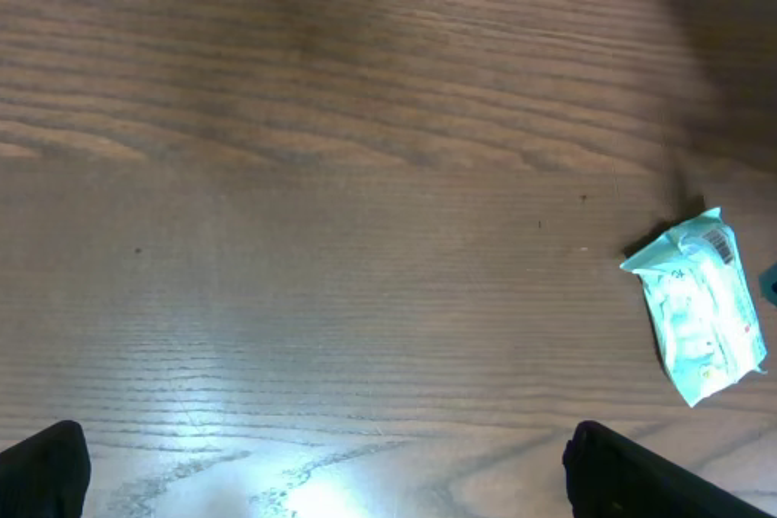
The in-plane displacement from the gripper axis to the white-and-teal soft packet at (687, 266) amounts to 24.5cm right and 6.7cm down.
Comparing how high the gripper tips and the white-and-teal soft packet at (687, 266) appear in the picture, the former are lower.
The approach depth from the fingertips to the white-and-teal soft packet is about 22.9cm.
